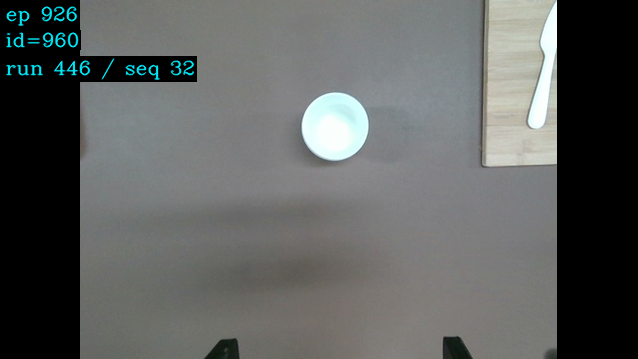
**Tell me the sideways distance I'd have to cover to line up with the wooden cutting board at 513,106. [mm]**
right: 216 mm

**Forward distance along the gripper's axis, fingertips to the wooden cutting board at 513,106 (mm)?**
about 319 mm

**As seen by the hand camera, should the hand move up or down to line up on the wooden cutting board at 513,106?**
up

